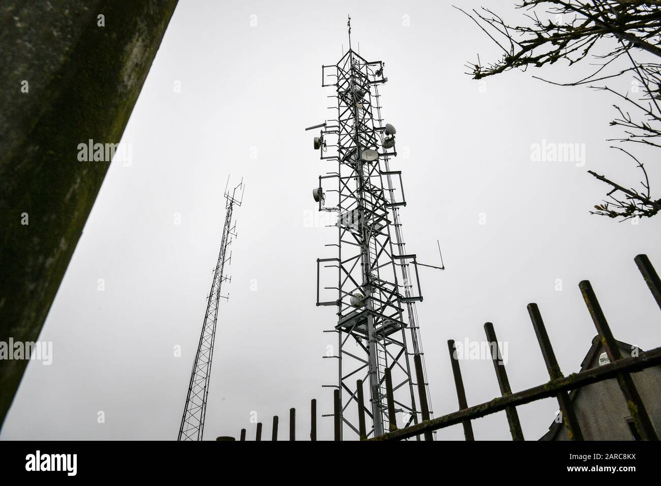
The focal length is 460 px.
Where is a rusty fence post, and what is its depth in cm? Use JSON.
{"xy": [614, 357], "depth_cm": 88.0}
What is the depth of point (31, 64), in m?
0.415
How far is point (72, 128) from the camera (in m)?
0.426
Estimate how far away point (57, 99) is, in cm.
42.0
